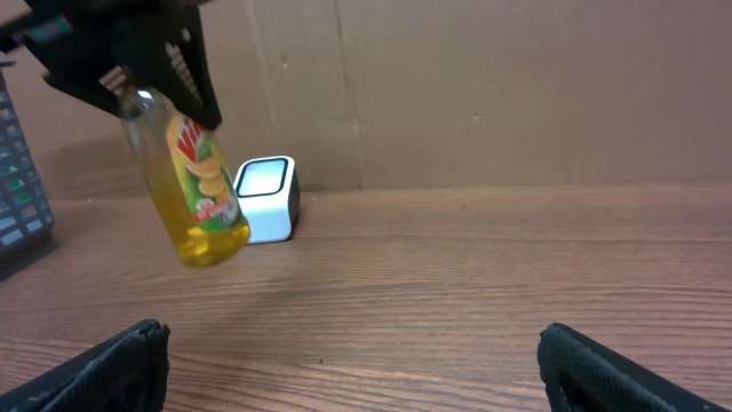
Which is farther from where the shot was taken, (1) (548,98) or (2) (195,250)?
(1) (548,98)

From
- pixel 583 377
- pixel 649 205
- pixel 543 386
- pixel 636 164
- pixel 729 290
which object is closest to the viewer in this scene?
pixel 583 377

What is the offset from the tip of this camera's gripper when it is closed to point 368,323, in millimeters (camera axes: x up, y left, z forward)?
(-80, -6, 265)

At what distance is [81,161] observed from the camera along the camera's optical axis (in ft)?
2.550

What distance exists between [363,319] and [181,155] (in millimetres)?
225

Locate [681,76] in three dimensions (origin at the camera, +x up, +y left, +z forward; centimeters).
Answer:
(16.9, -42.0, 48.5)

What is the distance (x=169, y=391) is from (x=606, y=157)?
622 mm

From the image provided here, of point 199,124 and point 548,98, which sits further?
point 548,98

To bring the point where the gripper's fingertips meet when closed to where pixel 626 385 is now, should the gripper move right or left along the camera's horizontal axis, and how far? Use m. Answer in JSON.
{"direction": "right", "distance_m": 0.047}

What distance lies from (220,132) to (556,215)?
569 mm

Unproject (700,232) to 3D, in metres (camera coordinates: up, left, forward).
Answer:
(-0.033, -0.388, 0.422)

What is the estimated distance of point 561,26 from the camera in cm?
49.0

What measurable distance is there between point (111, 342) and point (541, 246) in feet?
1.470

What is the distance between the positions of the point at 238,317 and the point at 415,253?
0.216 meters

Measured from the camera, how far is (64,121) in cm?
74.3

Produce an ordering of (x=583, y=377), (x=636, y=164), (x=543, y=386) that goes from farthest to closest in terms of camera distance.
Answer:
(x=636, y=164) > (x=543, y=386) > (x=583, y=377)

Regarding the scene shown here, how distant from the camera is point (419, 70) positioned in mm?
553

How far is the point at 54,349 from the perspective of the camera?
0.380m

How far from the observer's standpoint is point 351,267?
44.8 centimetres

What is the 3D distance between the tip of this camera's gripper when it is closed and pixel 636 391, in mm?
57

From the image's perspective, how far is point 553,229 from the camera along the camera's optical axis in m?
0.469

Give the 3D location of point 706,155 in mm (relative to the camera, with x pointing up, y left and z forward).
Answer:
(70, -485, 518)

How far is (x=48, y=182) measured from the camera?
32.40 inches

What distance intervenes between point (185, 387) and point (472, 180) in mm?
485

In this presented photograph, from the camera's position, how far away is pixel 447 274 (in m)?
0.413

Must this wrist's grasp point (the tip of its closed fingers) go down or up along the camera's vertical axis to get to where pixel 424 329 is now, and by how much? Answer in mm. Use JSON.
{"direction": "down", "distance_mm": 81}

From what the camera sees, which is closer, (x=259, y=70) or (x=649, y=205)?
(x=649, y=205)
